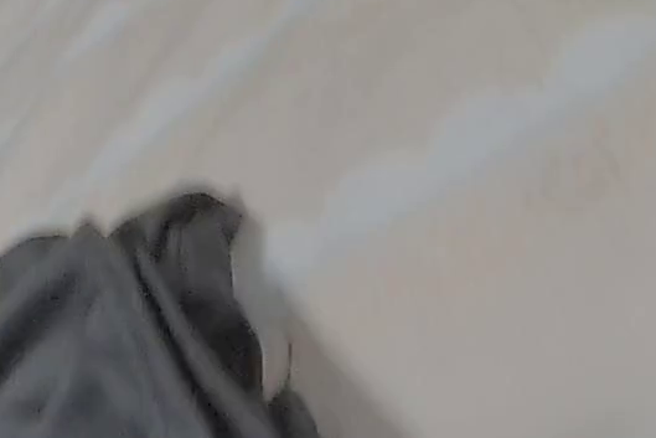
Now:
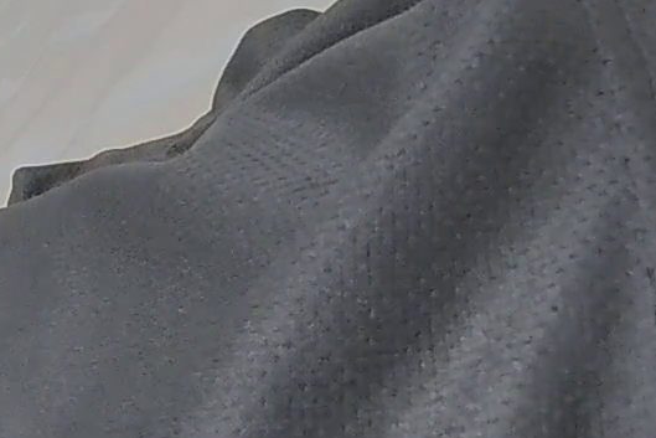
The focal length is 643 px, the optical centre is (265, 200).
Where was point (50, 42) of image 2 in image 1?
out of view
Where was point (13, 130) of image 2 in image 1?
out of view
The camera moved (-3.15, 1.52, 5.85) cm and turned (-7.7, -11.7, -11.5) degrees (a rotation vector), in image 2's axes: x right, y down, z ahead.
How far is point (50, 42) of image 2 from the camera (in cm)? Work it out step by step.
Same point in image 1: out of view, so can't triangulate
Depth by eye ≈ 33.1 cm
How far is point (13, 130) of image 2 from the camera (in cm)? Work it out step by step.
Same point in image 1: out of view, so can't triangulate
Depth by eye ≈ 30.1 cm
